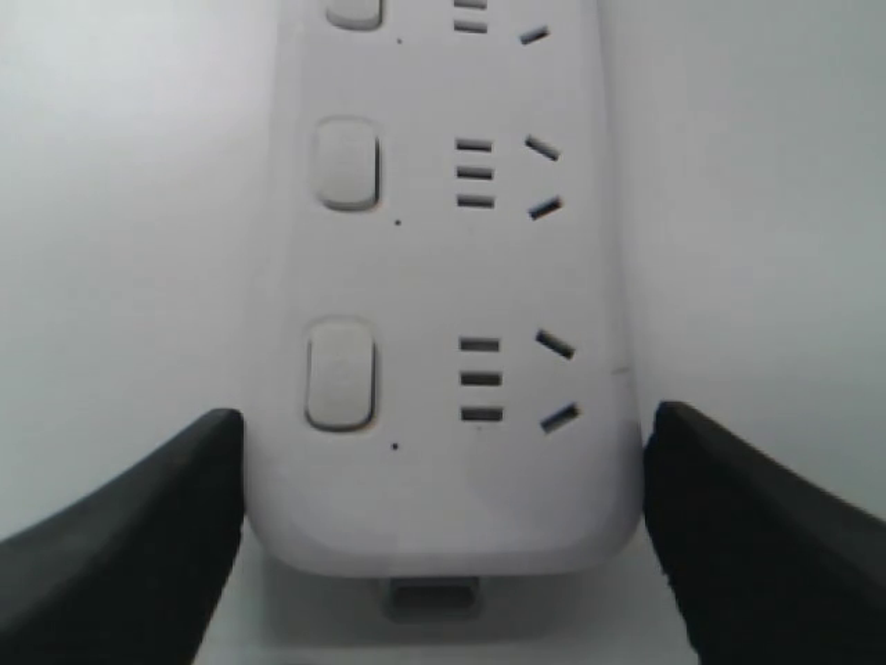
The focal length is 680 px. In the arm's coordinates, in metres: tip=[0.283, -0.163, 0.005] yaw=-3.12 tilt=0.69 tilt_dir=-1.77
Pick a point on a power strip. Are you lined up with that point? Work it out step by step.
Power strip: at (440, 414)
Going straight down, the gripper lands at: (449, 483)
Error right in the image ≈ -0.003 m
Error up in the image ≈ 0.011 m
Image right, in the arm's axes = (cos(yaw), sin(yaw)) = (cos(-3.12), sin(-3.12)) = (-1.000, -0.022)
Image up, in the arm's axes = (-sin(yaw), cos(yaw)) = (0.022, -1.000)
Move = error right × image right + error up × image up = -0.003 × (-1.000, -0.022) + 0.011 × (0.022, -1.000) = (0.003, -0.011) m
New position = tip + move = (0.283, -0.163) + (0.003, -0.011) = (0.286, -0.174) m
Distance to move = √(0.003² + (-0.011)²) = 0.011 m
Lined up (within 0.02 m)? 0.011 < 0.02, so yes
